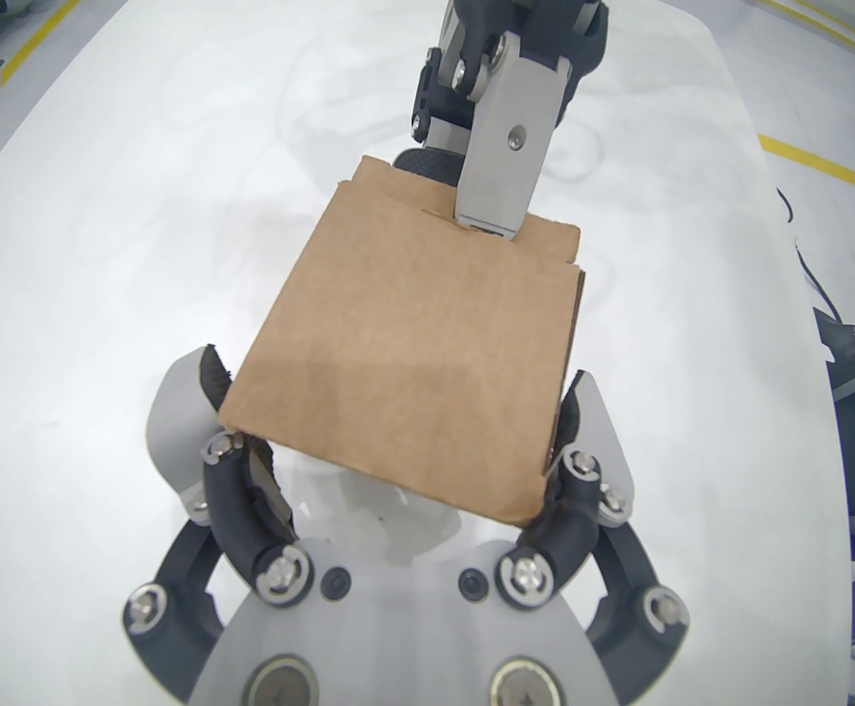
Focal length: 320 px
Find the depth of the brown carton.
A) 8.7 cm B) 13.8 cm C) 21.7 cm
A

Can I get the width of the brown carton?
A) 5.4 cm B) 8.3 cm C) 12.7 cm
B

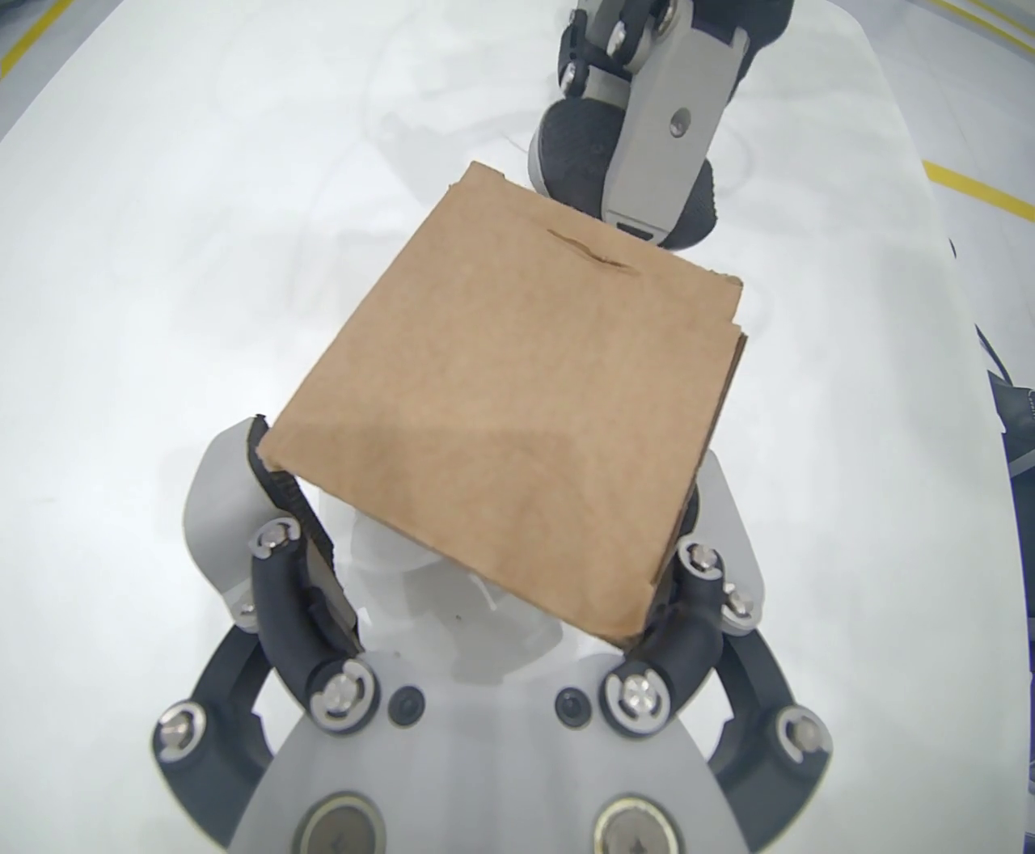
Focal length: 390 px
Find the depth of the brown carton.
A) 8.7 cm B) 14.4 cm C) 3.2 cm D) 5.3 cm
A

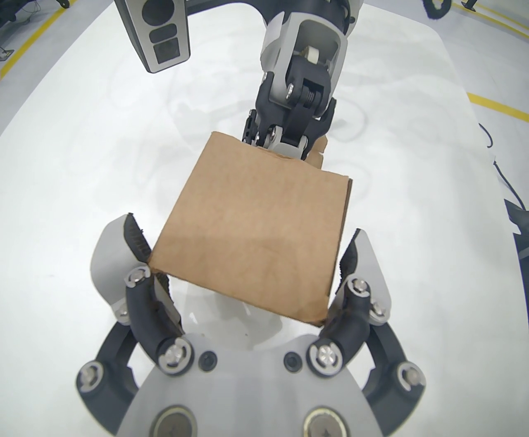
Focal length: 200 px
Find the depth of the brown carton at (252, 229).
A) 5.6 cm B) 9.0 cm C) 3.4 cm
B

